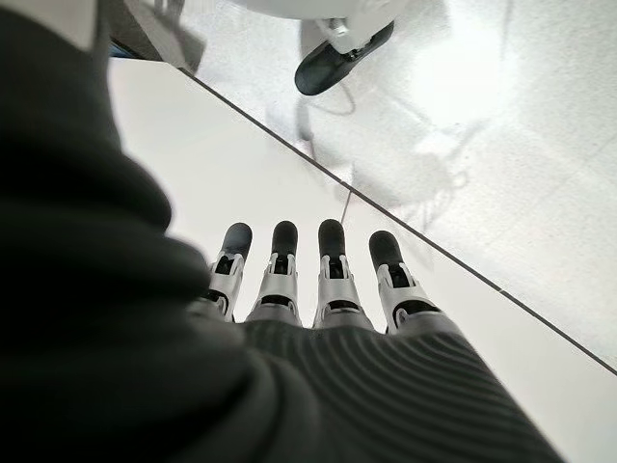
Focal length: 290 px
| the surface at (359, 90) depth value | 51.4 cm. |
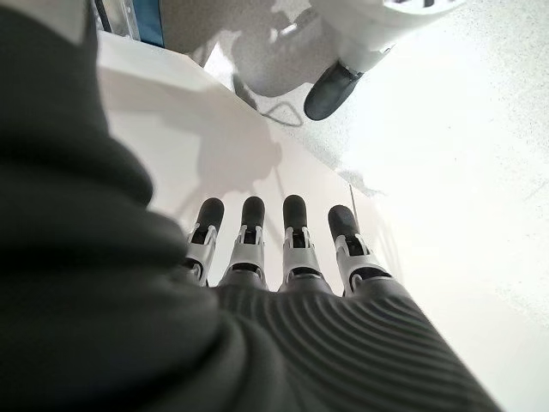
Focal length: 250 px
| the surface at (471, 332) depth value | 30.0 cm. |
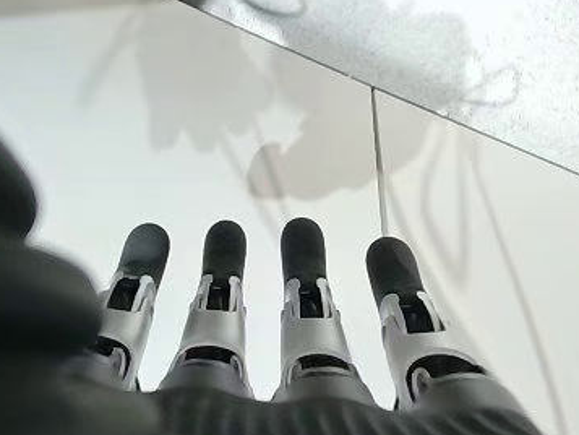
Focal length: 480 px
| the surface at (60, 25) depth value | 33.2 cm. |
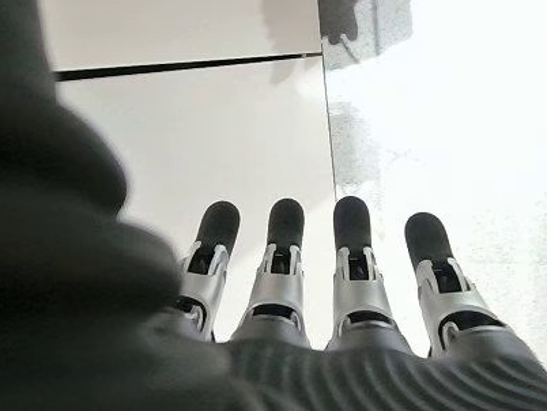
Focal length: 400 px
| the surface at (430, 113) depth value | 48.3 cm. |
